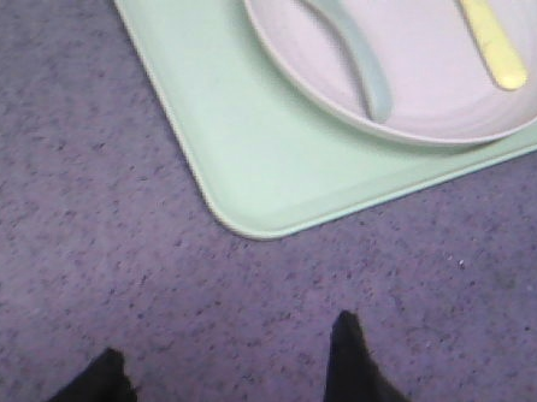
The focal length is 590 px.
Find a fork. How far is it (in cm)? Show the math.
Location: (491, 45)
Edges: (478, 50), (506, 36)
Apparent size = √((506 - 478)² + (50 - 36)²) = 31 px
Real size ≈ 2.2 cm
Depth = focal length × real size / apparent size = 590 × 2.2 / 31 = 41.9 cm
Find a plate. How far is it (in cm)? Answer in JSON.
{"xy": [423, 72], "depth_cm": 39.0}
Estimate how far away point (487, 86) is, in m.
0.394
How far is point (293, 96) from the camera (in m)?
0.367
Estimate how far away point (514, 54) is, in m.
0.395
